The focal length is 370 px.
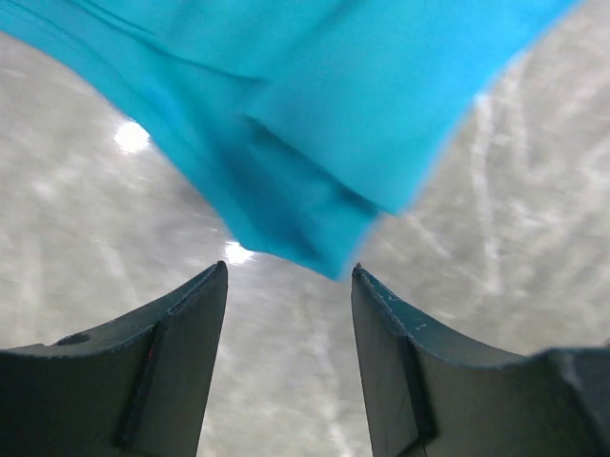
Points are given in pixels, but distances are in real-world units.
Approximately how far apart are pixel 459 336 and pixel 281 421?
23.7 centimetres

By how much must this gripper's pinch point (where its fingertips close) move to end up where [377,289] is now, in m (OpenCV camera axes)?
(0.029, 0.001, -0.033)

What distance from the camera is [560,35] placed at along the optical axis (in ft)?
0.704

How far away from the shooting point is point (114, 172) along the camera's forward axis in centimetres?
20.0

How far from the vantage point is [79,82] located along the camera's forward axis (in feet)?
0.599

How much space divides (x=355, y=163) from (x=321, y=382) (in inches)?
6.75

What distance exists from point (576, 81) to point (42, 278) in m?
0.340

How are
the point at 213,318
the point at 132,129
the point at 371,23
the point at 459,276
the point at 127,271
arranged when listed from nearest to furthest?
the point at 213,318 → the point at 371,23 → the point at 132,129 → the point at 127,271 → the point at 459,276

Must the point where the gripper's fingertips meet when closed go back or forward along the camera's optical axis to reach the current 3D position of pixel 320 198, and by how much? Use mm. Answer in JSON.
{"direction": "forward", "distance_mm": 44}

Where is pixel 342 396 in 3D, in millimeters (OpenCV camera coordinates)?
(30, 126, 282)

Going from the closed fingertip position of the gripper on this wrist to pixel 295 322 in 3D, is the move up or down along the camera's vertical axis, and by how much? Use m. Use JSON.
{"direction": "down", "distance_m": 0.044}

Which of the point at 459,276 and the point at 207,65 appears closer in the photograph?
the point at 207,65

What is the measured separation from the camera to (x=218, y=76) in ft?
0.620

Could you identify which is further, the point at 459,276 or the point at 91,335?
the point at 459,276

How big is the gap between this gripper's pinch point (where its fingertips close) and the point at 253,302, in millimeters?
100

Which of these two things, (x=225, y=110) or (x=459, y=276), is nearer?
(x=225, y=110)

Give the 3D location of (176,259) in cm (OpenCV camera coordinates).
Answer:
(-7.6, 1.7, 22.3)

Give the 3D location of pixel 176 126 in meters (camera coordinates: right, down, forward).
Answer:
(-0.064, -0.053, 0.189)

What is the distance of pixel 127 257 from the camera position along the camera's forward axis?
21.7 cm

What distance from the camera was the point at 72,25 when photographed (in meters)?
0.171

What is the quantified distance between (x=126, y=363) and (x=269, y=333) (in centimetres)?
19.0

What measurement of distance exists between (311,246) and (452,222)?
105 millimetres

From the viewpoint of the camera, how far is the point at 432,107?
18.2cm

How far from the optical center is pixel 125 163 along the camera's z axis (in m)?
0.199

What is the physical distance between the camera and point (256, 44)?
184 millimetres

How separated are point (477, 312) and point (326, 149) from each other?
0.596 ft

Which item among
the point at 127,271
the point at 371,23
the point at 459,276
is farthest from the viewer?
the point at 459,276
